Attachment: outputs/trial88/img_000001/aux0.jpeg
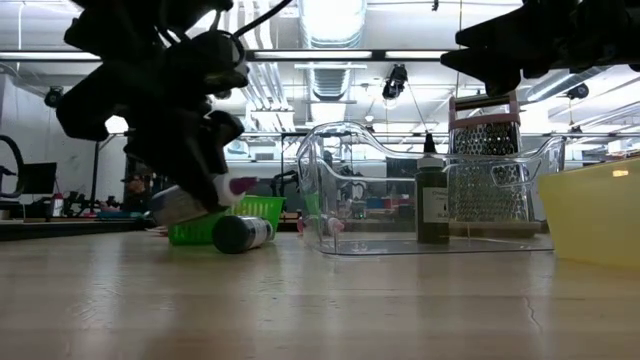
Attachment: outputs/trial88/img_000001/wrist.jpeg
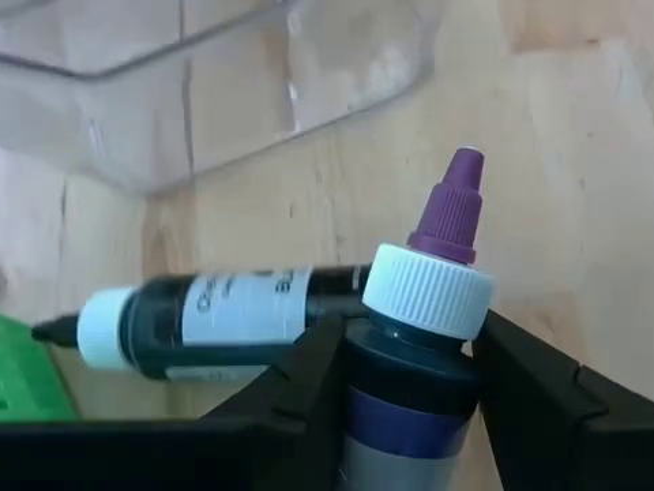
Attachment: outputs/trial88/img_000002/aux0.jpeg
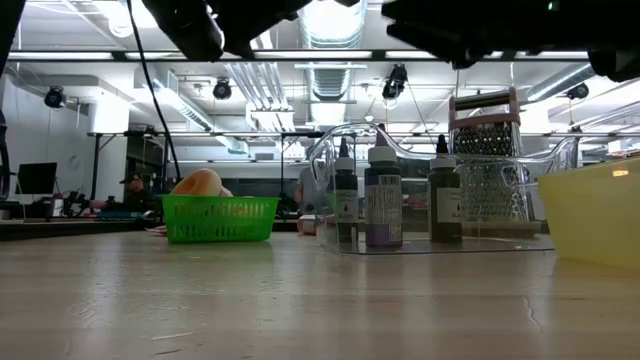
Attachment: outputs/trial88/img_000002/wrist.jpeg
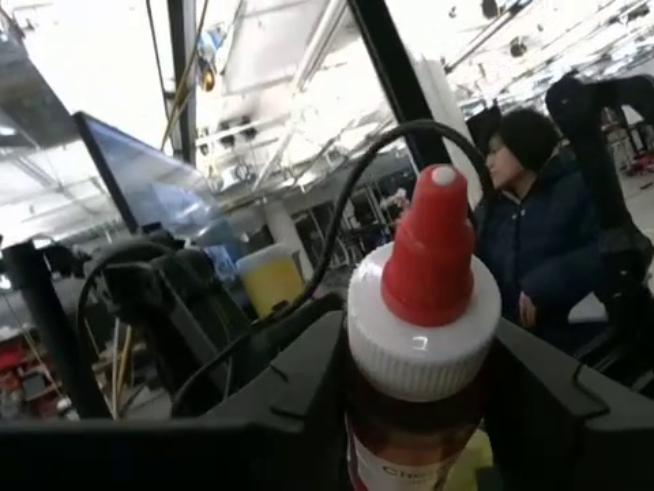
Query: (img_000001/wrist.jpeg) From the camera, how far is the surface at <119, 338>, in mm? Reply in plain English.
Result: In camera coordinates, the surface at <119, 338> has a depth of 137 mm.
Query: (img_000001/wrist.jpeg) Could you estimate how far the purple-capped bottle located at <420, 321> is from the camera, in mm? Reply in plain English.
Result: The purple-capped bottle located at <420, 321> appears at a camera distance of 80 mm.
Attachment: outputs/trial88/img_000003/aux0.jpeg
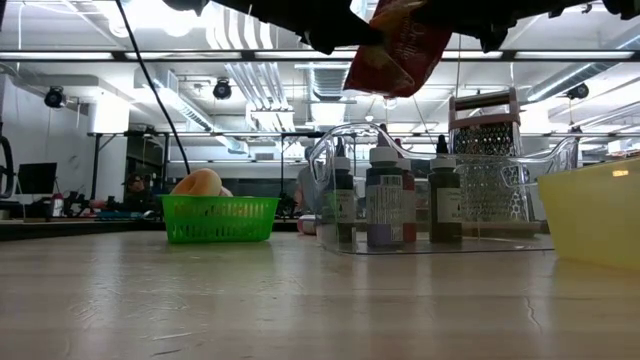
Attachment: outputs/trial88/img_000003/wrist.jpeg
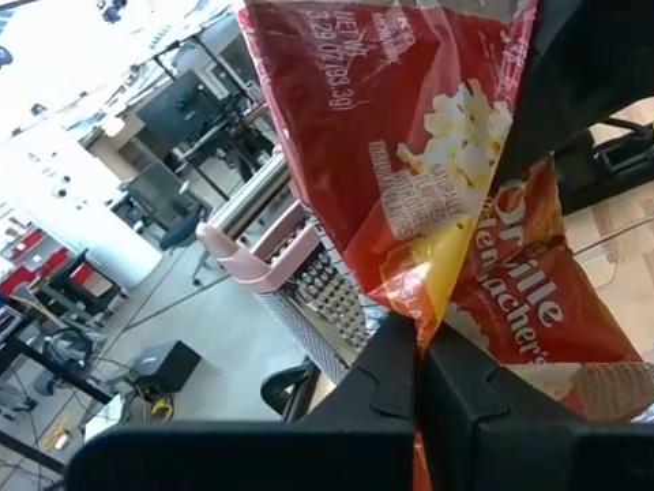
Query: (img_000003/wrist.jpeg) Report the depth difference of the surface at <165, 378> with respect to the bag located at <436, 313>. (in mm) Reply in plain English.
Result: The surface at <165, 378> is farther from the camera than the bag located at <436, 313> by 2934 mm.
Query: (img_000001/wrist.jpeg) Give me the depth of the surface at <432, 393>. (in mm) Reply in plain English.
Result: From the lens, the surface at <432, 393> is about 77 mm away.
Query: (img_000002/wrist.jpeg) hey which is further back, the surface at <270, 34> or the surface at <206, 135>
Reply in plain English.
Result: Looking at the surface at <270, 34> and the surface at <206, 135>, the one further back is the surface at <206, 135>.
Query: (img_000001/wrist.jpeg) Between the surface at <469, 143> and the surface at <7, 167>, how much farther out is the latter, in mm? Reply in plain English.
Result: The camera's distance to the surface at <7, 167> is greater than its distance to the surface at <469, 143> by 37 mm.
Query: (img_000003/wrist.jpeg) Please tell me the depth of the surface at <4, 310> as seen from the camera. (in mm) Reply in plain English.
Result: Relative to the camera, the surface at <4, 310> sits at a depth of 2840 mm.
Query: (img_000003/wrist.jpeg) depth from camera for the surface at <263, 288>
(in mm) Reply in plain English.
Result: In camera coordinates, the surface at <263, 288> has a depth of 355 mm.
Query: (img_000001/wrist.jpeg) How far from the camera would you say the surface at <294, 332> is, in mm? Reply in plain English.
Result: The camera is separated from the surface at <294, 332> by 122 mm.
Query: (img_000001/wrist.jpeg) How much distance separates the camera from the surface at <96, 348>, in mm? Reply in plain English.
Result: The depth of the surface at <96, 348> is 140 mm.
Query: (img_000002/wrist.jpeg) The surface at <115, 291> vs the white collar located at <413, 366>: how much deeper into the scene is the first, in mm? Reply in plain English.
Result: The depth gap between the white collar located at <413, 366> and the farther surface at <115, 291> is 324 mm.
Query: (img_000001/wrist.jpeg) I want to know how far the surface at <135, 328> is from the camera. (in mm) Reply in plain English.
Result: Measured from the camera, the surface at <135, 328> is 135 mm away.
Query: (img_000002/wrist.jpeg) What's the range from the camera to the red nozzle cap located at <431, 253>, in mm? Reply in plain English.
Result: The red nozzle cap located at <431, 253> lies at roughly 69 mm from the camera.
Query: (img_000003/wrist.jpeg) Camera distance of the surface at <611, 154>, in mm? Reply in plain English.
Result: The surface at <611, 154> sits 449 mm from the camera.
